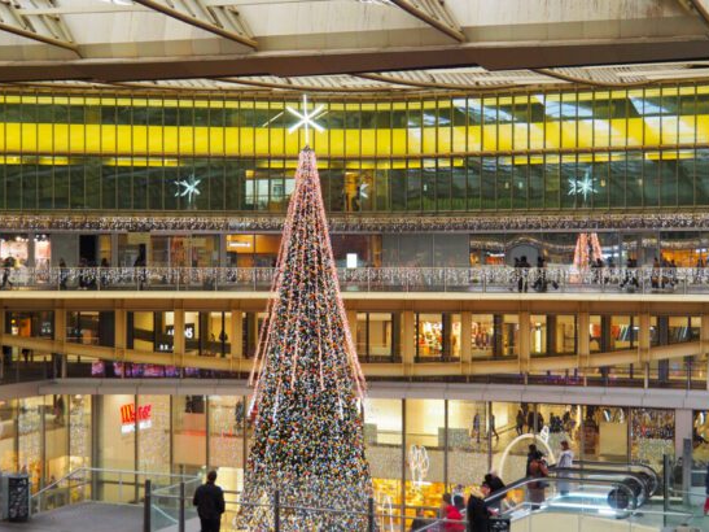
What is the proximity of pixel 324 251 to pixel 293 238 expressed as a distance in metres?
0.64

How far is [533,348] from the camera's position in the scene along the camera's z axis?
45086mm

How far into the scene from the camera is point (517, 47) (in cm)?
2476

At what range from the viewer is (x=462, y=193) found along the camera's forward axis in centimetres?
5006

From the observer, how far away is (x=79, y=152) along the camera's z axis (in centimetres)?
4920

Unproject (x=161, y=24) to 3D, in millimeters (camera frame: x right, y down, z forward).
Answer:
(-4103, -5138, 27356)

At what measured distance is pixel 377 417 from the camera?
46422 mm

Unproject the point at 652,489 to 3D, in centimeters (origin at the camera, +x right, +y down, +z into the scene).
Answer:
(532, 399, 2325)

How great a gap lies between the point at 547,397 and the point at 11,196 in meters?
21.3

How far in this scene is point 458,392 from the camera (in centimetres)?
4529

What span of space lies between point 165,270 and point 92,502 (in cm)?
2014

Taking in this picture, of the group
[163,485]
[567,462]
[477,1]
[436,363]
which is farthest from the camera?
[436,363]

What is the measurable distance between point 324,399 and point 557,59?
8169 mm

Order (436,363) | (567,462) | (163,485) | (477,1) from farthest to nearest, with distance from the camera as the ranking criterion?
(436,363)
(567,462)
(477,1)
(163,485)

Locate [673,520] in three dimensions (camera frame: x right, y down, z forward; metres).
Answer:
(4.74, 3.79, 19.37)

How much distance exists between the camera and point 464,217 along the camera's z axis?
50.2m

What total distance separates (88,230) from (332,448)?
27871 millimetres

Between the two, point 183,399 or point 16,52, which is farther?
point 183,399

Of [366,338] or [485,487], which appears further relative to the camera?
[366,338]

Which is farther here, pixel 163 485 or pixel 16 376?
pixel 16 376

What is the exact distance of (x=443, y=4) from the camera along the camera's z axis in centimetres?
2428

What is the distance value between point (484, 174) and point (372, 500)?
3206cm

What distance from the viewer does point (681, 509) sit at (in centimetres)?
2051
